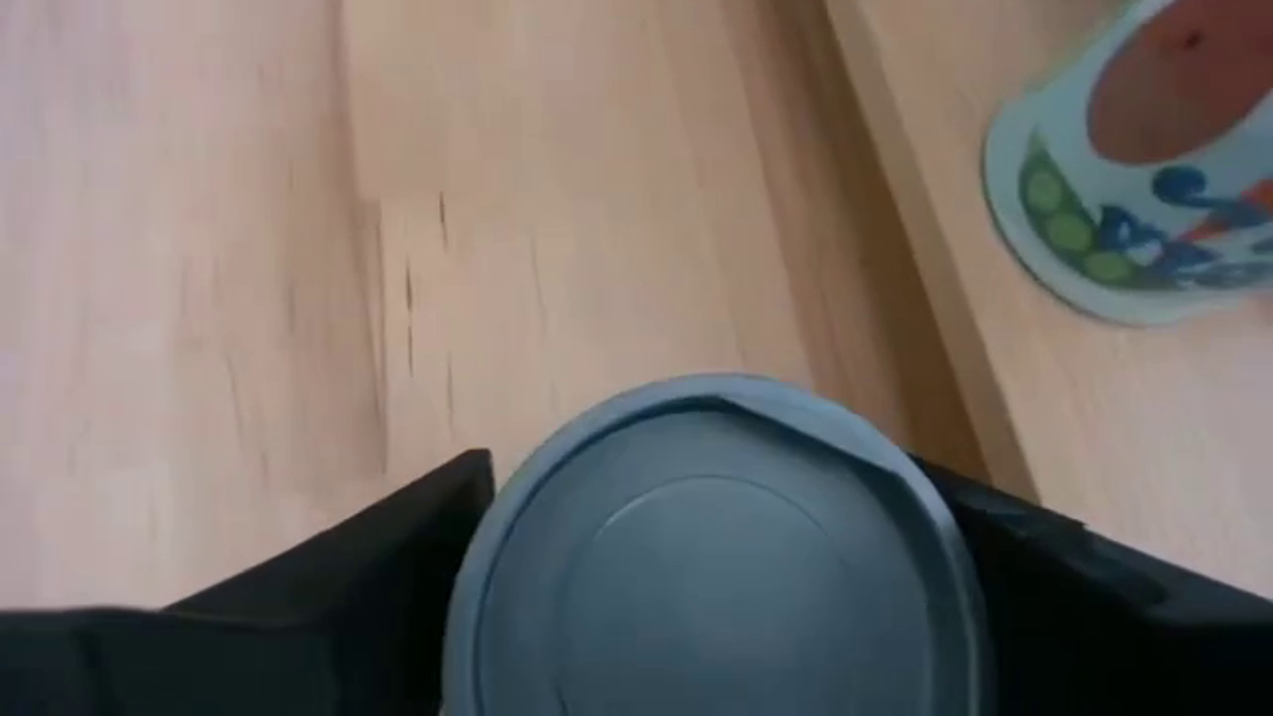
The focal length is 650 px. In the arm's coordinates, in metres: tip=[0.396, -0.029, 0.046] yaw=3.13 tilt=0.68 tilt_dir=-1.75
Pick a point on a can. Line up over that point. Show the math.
Can: pixel (711, 547)
Where the gripper would land: (694, 469)
Error right in the image ≈ -0.004 m
Error up in the image ≈ -0.013 m
Image right, in the arm's axes = (cos(yaw), sin(yaw)) = (cos(3.13), sin(3.13)) = (-1.000, 0.012)
Image up, in the arm's axes = (-sin(yaw), cos(yaw)) = (-0.012, -1.000)
Move = error right × image right + error up × image up = -0.004 × (-1.000, 0.012) + (-0.013) × (-0.012, -1.000) = (0.004, 0.013) m
New position = tip + move = (0.396, -0.029) + (0.004, 0.013) = (0.400, -0.016) m
Distance to move = √(0.004² + 0.013²) = 0.014 m
Lined up already (within 0.02 m)? 0.014 < 0.02, so yes
